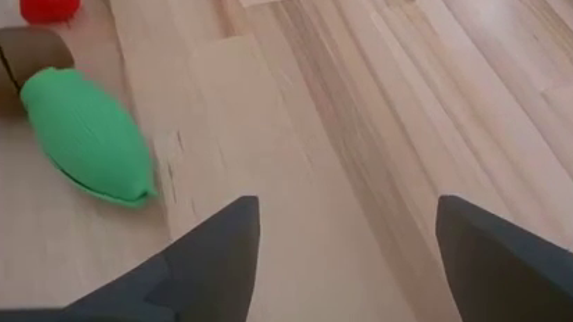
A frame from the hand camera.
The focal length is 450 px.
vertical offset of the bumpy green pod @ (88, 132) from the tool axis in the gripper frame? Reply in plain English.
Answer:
The TCP, moving up or down in gripper coordinates to center on the bumpy green pod @ (88, 132), needs to go 27 millimeters down.
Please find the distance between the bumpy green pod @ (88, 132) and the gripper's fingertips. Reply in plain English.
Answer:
The bumpy green pod @ (88, 132) lies roughly 183 millimeters from the fingertips.
